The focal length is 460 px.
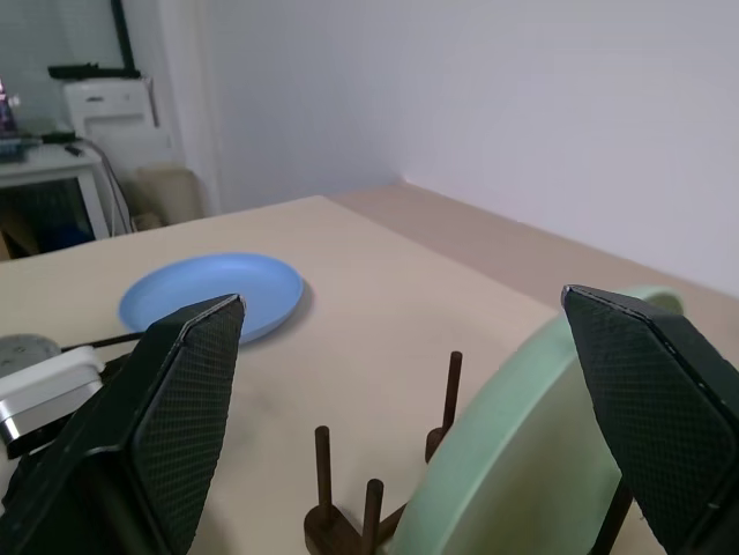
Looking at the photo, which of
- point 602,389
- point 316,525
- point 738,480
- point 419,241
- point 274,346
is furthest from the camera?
point 419,241

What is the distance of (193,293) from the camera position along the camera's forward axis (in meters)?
0.53

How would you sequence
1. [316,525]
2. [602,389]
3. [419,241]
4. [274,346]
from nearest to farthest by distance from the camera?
[602,389] < [316,525] < [274,346] < [419,241]

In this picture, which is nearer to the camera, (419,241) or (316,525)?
(316,525)

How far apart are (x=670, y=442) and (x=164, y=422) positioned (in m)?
0.07

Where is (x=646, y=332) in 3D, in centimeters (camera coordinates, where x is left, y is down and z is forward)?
(-4.6, 0.9, 7.3)

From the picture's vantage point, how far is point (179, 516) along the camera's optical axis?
67 millimetres

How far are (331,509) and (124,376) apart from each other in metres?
0.24

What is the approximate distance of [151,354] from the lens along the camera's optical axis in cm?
6.8

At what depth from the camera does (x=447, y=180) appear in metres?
0.86

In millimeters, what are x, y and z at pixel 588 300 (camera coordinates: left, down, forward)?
(-45, 5, 91)

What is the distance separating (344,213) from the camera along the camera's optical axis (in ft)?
2.57

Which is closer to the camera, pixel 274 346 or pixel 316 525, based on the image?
pixel 316 525

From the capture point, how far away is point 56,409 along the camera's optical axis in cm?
19.6

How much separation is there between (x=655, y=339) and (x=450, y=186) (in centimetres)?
81.4

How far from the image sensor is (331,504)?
269 millimetres

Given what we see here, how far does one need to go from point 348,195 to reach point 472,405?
780 millimetres

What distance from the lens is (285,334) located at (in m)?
0.46

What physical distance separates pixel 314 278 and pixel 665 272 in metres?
0.45

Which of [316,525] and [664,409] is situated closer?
[664,409]

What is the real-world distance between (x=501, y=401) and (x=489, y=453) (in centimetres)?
1.3

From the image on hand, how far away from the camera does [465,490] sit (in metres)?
0.10

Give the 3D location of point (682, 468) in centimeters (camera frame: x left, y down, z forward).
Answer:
(-4.6, 2.8, 6.5)
